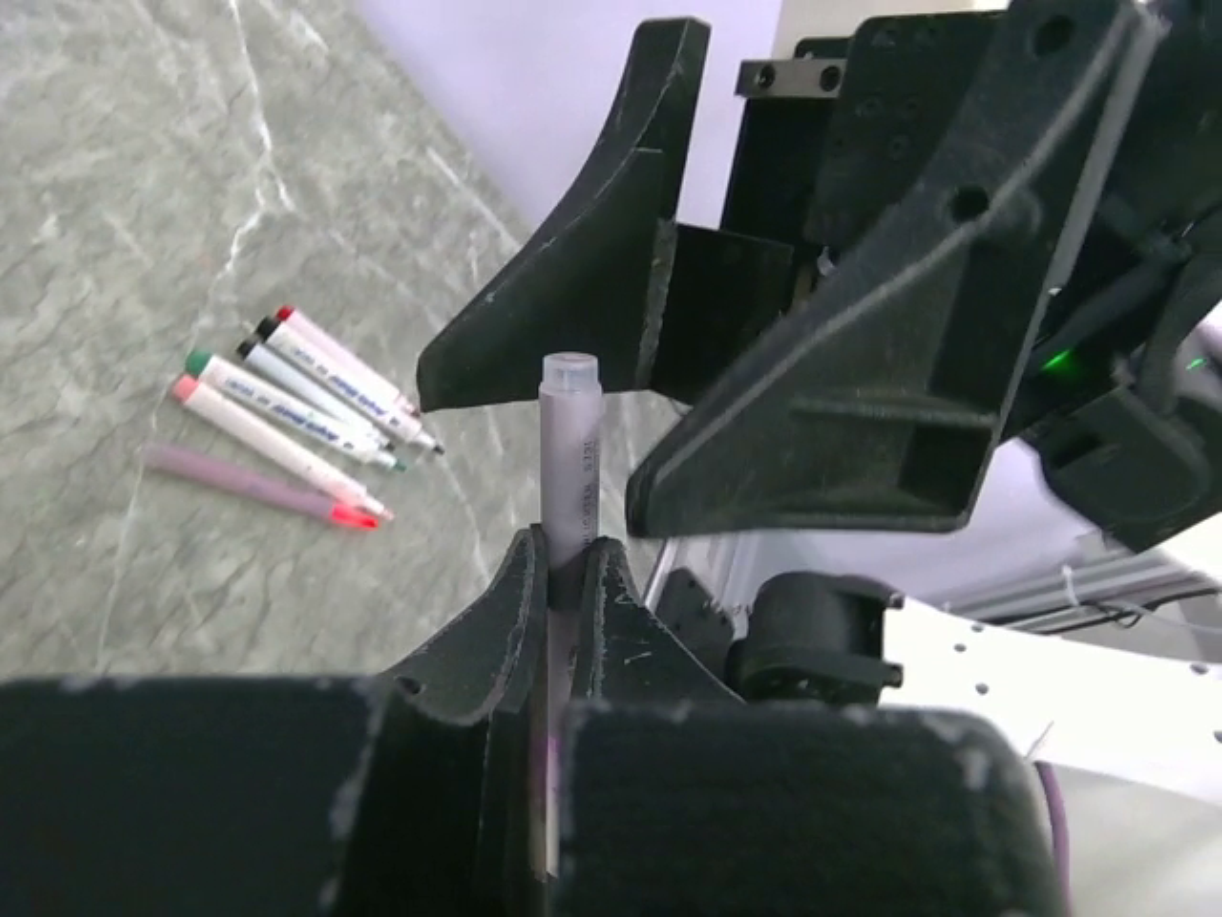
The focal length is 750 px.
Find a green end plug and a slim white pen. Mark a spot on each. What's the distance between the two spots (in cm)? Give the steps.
Green end plug: at (197, 362), depth ≈ 32.5 cm
Slim white pen: at (201, 400), depth ≈ 31.8 cm
Offset across the image ≈ 1.8 cm
Depth offset = 32.5 − 31.8 = 0.7 cm
Straight-line distance = √(offset across the image² + depth offset²) = √(1.8² + 0.7²) = 1.9 cm
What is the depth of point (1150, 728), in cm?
33.7
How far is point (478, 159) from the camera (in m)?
0.555
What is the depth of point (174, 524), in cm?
29.9
